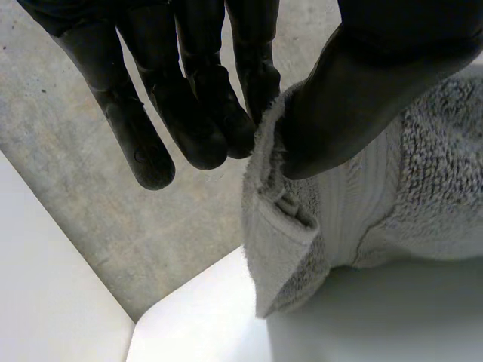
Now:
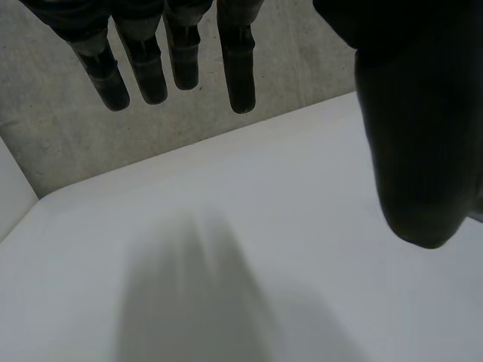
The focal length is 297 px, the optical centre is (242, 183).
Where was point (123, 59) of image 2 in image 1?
[180, 184]
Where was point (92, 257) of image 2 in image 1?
out of view
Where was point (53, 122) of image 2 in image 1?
[135, 251]
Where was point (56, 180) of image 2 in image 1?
[145, 301]
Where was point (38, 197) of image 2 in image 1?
[134, 321]
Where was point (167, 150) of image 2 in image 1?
[232, 248]
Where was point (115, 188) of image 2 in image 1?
[200, 302]
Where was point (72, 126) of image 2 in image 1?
[150, 250]
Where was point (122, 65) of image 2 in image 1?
[180, 188]
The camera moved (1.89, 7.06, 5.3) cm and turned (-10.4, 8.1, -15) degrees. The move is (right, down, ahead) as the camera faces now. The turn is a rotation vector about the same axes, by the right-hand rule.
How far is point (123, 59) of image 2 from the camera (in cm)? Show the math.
Match in image 1: (180, 184)
Lens distortion: small
Without the rotation = (180, 184) rotated by (10.4, -8.1, 15) degrees = (142, 106)
Disparity in y = 106 - 59 = 47 px
Pixels from centre = 106 - 183 = -77 px
Depth = (focal length · move down - pixels from centre · move ahead) / disparity = (297 · 7.06 - (-77) · 5.3) / 47 = (2096.82 - (-408.1)) / 47 = 2504.92 / 47 = 53.3 cm
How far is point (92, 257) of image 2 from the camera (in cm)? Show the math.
Match in image 1: out of view, so can't triangulate
Depth by eye ≈ 30.4 cm
